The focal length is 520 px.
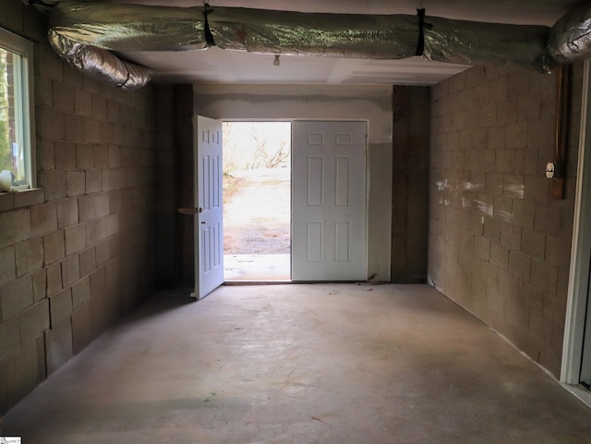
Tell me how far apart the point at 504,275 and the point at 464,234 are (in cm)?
94

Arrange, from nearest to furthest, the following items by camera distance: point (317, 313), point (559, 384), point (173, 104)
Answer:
point (559, 384) < point (317, 313) < point (173, 104)

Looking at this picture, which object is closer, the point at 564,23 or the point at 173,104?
the point at 564,23

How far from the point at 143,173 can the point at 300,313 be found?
2359 mm

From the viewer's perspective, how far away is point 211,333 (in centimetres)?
459

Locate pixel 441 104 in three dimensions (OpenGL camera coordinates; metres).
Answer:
(1.69, 1.36, -6.04)

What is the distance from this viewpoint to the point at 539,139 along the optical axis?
3.90 m

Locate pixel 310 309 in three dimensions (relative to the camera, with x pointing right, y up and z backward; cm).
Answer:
(16, -89, -536)

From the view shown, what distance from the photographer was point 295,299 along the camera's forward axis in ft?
18.9

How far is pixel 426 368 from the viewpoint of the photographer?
3.82 metres

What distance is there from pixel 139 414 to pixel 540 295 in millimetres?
2911

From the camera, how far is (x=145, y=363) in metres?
3.90

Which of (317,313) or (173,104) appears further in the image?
(173,104)

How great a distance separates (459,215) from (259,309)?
2.31 meters

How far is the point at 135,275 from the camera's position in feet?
18.1

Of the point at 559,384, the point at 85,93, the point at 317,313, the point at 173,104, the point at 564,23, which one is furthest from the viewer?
the point at 173,104

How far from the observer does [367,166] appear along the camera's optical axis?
6.48 meters

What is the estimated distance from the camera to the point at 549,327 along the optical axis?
12.3 feet

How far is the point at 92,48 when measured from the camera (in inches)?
151

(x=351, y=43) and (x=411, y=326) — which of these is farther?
(x=411, y=326)

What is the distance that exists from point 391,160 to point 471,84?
1.53 m

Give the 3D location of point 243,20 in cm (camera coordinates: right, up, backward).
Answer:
(-31, 119, -309)

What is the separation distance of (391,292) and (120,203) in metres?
3.16
